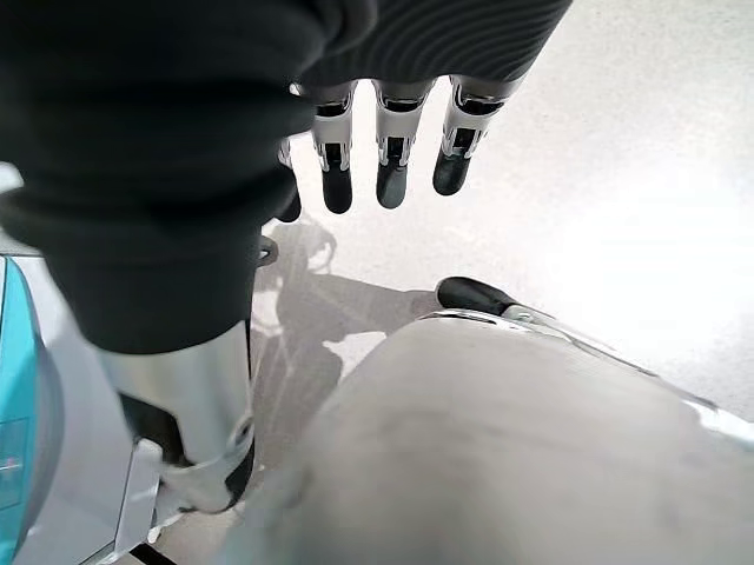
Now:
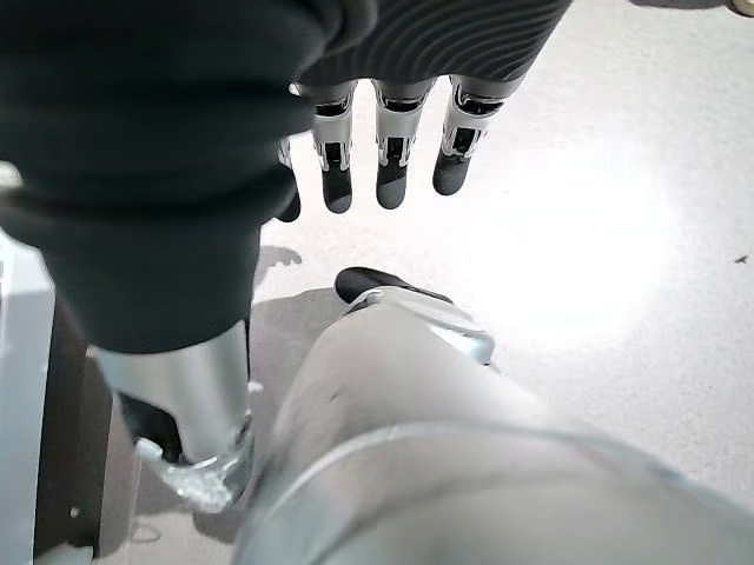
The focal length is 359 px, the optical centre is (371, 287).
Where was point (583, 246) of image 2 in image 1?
[728, 291]
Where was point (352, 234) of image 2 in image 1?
[464, 246]
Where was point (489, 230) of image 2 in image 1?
[618, 260]
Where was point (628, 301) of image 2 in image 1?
out of view
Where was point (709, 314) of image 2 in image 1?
out of view
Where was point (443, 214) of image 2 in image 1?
[567, 238]
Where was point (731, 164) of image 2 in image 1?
out of view
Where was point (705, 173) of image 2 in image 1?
out of view
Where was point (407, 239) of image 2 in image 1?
[522, 258]
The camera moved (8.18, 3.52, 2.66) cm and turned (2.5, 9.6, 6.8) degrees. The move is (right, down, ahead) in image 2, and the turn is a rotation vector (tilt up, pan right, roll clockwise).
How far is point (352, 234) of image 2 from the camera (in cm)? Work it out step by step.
Same point in image 1: (464, 246)
Lens distortion: small
Corrected for the turn = (464, 246) rotated by (-2.5, -9.6, -6.8) degrees = (397, 256)
Shift in x = 397 - 352 = 45 px
Pixels from centre = 397 - 371 = 26 px
Depth = (focal length * move right - pixels from centre * move ahead) / shift = (359 * 8.18 - 26 * 2.66) / 45 = (2936.62 - 69.16) / 45 = 2867.46 / 45 = 63.7 cm
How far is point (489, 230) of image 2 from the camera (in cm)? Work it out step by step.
Same point in image 1: (618, 260)
Lens distortion: small
Corrected for the turn = (618, 260) rotated by (-2.5, -9.6, -6.8) degrees = (534, 254)
Shift in x = 534 - 489 = 45 px
Pixels from centre = 534 - 371 = 163 px
Depth = (focal length * move right - pixels from centre * move ahead) / shift = (359 * 8.18 - 163 * 2.66) / 45 = (2936.62 - 433.58) / 45 = 2503.04 / 45 = 55.6 cm
